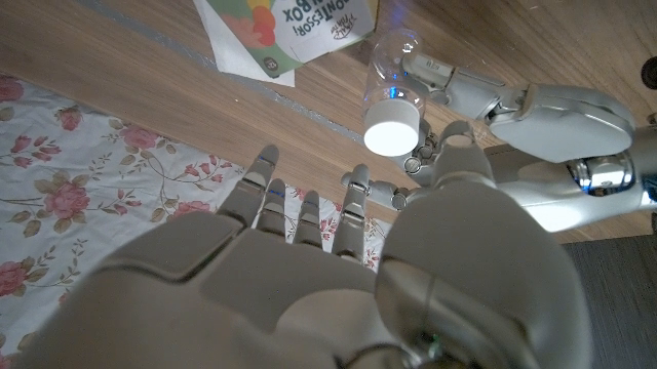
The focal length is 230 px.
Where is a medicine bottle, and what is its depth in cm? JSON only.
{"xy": [397, 64], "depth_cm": 15.6}
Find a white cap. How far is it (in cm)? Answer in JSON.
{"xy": [392, 131], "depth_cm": 15.4}
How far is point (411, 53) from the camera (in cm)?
14.5
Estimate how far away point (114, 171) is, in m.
0.446
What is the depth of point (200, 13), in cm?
25.2
